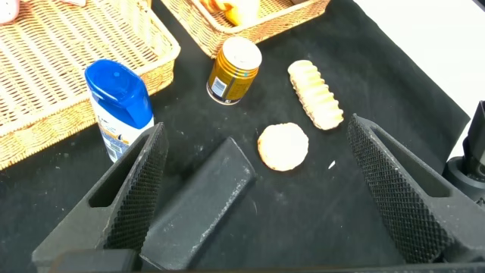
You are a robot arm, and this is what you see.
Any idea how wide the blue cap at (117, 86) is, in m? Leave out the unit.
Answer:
0.036
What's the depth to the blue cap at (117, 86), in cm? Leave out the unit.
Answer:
18.4
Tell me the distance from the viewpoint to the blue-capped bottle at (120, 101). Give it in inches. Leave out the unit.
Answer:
7.2
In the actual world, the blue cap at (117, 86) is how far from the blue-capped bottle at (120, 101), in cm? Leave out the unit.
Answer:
1.2
